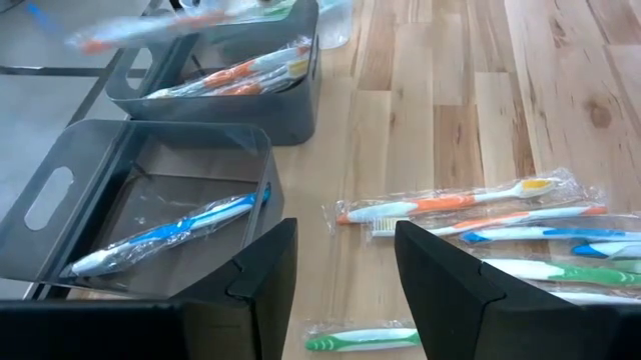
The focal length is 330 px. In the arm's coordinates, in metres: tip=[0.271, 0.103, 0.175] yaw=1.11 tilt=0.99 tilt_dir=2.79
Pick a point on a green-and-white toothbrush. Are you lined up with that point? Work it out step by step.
Green-and-white toothbrush: at (373, 339)
Spot straight below the gripper: (375, 337)
Error right in the picture ≈ -0.002 m
Error up in the picture ≈ -0.002 m
Picture right, in the arm's axes = (cos(yaw), sin(yaw)) = (cos(1.11), sin(1.11)) = (0.445, 0.896)
Picture up, in the arm's axes = (-sin(yaw), cos(yaw)) = (-0.896, 0.445)
Move = error right × picture right + error up × picture up = -0.002 × (0.445, 0.896) + (-0.002) × (-0.896, 0.445) = (0.001, -0.003) m
Goal = tip + move = (0.271, 0.103) + (0.001, -0.003) = (0.272, 0.100) m
Length of the move = √(0.001² + (-0.003)²) = 0.003 m
Lined up (within 0.02 m)? 0.003 < 0.02, so yes
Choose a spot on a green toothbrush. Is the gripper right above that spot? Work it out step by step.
Green toothbrush: at (526, 269)
Spot straight below the gripper: (375, 337)
Error right in the picture ≈ 0.117 m
Error up in the picture ≈ 0.041 m
Picture right, in the arm's axes = (cos(yaw), sin(yaw)) = (cos(1.11), sin(1.11)) = (0.445, 0.896)
Picture up, in the arm's axes = (-sin(yaw), cos(yaw)) = (-0.896, 0.445)
Move = error right × picture right + error up × picture up = 0.117 × (0.445, 0.896) + 0.041 × (-0.896, 0.445) = (0.015, 0.123) m
Goal = tip + move = (0.271, 0.103) + (0.015, 0.123) = (0.286, 0.226) m
Length of the move = √(0.015² + 0.123²) = 0.124 m
Lined up (within 0.02 m)? 0.124 ≥ 0.02, so no
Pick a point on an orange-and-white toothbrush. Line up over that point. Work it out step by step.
Orange-and-white toothbrush: at (533, 188)
Spot straight below the gripper: (375, 337)
Error right in the picture ≈ 0.143 m
Error up in the picture ≈ 0.106 m
Picture right, in the arm's axes = (cos(yaw), sin(yaw)) = (cos(1.11), sin(1.11)) = (0.445, 0.896)
Picture up, in the arm's axes = (-sin(yaw), cos(yaw)) = (-0.896, 0.445)
Move = error right × picture right + error up × picture up = 0.143 × (0.445, 0.896) + 0.106 × (-0.896, 0.445) = (-0.031, 0.175) m
Goal = tip + move = (0.271, 0.103) + (-0.031, 0.175) = (0.240, 0.278) m
Length of the move = √((-0.031)² + 0.175²) = 0.178 m
Lined up already (within 0.02 m)? 0.178 ≥ 0.02, so no
